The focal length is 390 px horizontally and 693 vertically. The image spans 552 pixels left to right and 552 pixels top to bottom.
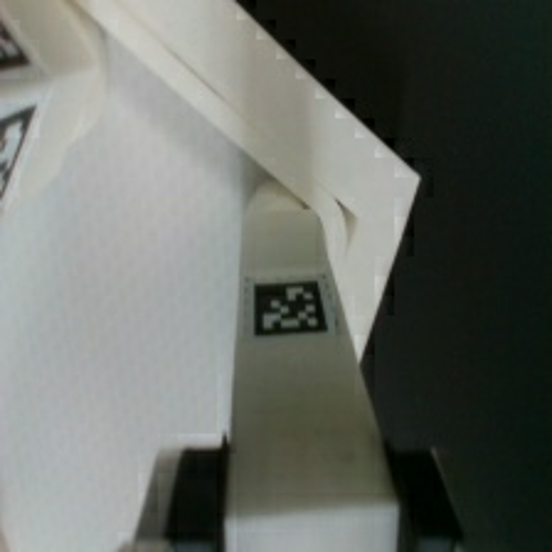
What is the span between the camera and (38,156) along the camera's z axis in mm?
131

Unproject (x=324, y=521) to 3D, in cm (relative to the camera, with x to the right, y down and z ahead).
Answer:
(0.8, 2.5, 6.9)

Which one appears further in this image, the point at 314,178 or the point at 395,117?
the point at 395,117

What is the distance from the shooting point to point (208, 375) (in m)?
0.21

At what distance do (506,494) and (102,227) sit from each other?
0.814 ft

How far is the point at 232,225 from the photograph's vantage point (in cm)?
19.5

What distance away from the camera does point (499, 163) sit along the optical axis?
0.20m

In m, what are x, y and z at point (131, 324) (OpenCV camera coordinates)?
(-0.076, 0.015, 0.200)

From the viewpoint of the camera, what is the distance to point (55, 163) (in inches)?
5.92

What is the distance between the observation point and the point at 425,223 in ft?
0.67

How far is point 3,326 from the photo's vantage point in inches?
7.65

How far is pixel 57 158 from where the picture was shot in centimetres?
15.0

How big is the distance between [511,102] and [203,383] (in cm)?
17.8

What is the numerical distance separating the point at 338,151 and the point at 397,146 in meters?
0.05

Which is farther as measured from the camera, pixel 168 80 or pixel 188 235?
pixel 188 235

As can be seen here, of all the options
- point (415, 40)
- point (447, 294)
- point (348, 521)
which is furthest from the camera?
point (447, 294)

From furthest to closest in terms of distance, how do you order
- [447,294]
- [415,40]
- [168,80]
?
[447,294]
[415,40]
[168,80]

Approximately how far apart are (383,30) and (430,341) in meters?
0.10

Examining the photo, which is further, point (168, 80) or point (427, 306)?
point (427, 306)

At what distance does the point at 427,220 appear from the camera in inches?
8.04

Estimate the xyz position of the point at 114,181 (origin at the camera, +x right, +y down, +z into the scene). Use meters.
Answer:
(-0.079, -0.024, 0.186)

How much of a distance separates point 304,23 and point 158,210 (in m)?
0.09

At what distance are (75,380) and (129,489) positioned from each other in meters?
0.04
